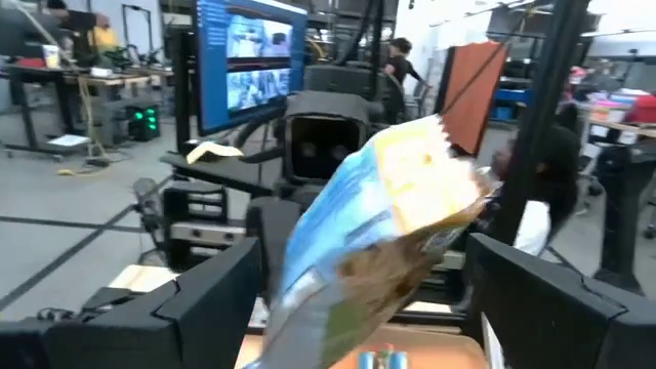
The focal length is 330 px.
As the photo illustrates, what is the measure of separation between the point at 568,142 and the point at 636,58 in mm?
4488

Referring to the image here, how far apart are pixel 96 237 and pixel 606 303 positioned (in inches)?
116.99

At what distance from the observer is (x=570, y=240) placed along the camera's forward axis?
2995 mm

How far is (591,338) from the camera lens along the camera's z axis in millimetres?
61

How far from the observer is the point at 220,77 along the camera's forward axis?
1011 millimetres

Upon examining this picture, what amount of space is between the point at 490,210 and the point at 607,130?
3.884 metres

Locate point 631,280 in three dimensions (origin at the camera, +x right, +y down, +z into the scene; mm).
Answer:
(552, 169, 602)

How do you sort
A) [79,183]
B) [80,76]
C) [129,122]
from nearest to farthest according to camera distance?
[79,183] → [80,76] → [129,122]

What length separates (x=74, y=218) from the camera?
2606mm

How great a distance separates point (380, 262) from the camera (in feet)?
0.246

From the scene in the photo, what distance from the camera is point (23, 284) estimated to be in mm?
1910

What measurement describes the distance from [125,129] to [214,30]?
14.250 ft

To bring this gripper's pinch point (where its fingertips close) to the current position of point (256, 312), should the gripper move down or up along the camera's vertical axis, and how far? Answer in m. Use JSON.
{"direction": "down", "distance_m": 0.222}

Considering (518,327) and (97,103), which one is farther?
(97,103)

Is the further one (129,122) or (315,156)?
(129,122)

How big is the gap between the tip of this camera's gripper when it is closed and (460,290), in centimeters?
12.4

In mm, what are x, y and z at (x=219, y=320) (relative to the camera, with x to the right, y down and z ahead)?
(-25, 30, 76)

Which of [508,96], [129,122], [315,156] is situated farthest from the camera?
[508,96]

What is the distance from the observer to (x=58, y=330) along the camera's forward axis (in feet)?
0.122

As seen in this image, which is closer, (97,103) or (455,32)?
(97,103)

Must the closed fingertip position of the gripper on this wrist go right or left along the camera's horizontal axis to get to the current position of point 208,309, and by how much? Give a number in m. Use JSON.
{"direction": "left", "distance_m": 0.036}

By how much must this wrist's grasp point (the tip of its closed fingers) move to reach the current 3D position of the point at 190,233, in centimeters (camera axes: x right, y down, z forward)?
(-9.3, 0.8, 8.6)

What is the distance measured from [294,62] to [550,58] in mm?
1127

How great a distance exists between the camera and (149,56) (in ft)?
16.610

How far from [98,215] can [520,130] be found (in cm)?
310.9

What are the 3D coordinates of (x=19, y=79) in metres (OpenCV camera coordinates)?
(-3.272, -1.145, 3.468)

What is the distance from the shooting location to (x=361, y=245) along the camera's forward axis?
0.072m
